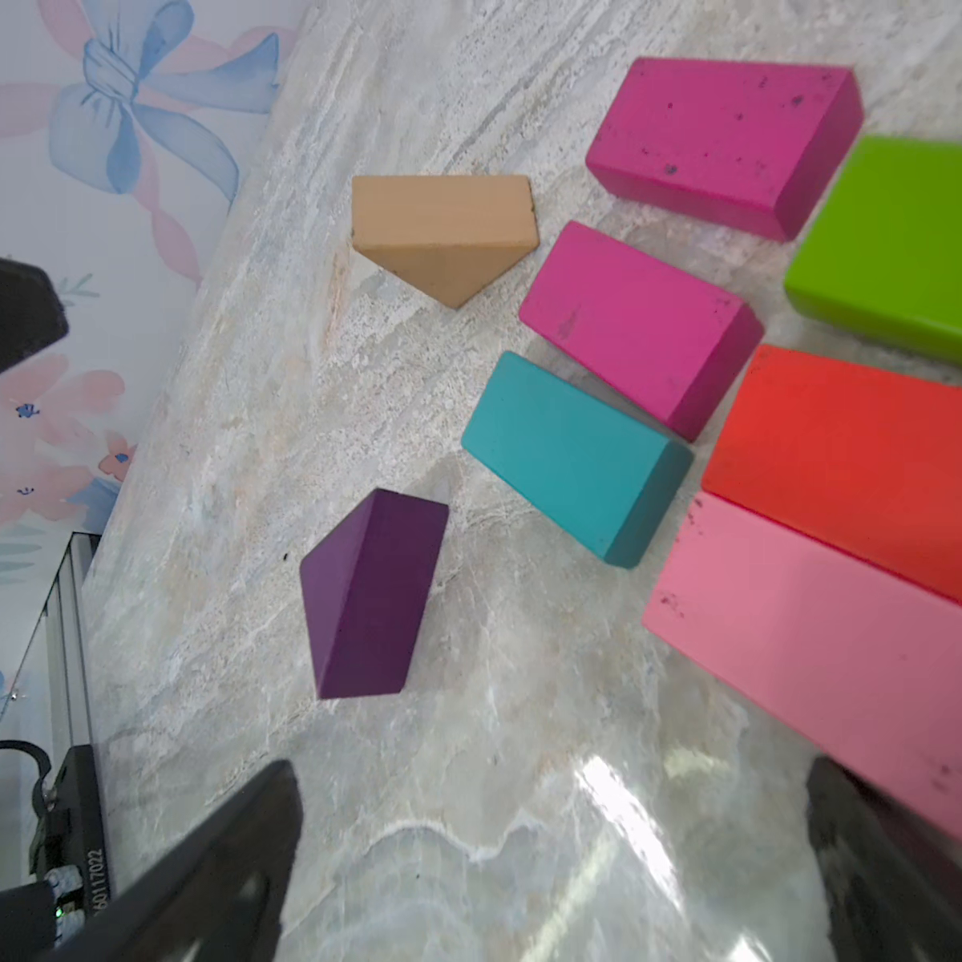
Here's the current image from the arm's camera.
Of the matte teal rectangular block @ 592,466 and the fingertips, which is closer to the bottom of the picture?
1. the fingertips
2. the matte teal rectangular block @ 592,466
1.
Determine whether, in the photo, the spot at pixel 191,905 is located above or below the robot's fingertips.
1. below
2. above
1.
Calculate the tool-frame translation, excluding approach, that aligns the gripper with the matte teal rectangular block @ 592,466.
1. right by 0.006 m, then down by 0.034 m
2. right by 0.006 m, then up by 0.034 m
2.
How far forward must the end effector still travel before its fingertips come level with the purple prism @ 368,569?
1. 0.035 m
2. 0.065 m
2.
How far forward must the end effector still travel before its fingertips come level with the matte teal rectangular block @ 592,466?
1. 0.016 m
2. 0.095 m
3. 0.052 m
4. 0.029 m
3.
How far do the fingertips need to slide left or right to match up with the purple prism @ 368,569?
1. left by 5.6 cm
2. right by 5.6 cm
1.
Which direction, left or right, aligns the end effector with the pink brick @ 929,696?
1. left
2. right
2.
